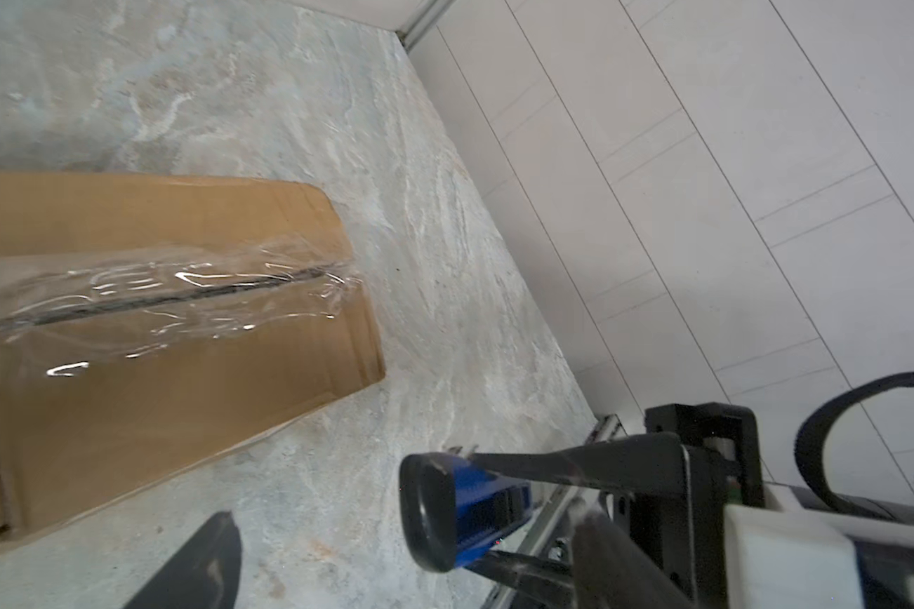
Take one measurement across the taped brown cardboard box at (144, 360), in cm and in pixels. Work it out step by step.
Physical span ≈ 12.6 cm
Edge pixels: (108, 174), (167, 476)
Apparent span = √((167 − 108)² + (476 − 174)²) = 308 px
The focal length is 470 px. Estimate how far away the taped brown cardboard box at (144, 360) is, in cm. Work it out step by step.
Distance from the camera = focal length × physical span ÷ apparent span = 470 × 12.6 ÷ 308 = 19.2 cm
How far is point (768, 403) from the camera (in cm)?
67.0
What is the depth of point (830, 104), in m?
0.567
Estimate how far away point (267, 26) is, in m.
0.604
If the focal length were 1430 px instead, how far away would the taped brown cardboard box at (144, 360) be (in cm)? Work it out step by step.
Distance from the camera = focal length × physical span ÷ apparent span = 1430 × 12.6 ÷ 308 = 58.5 cm
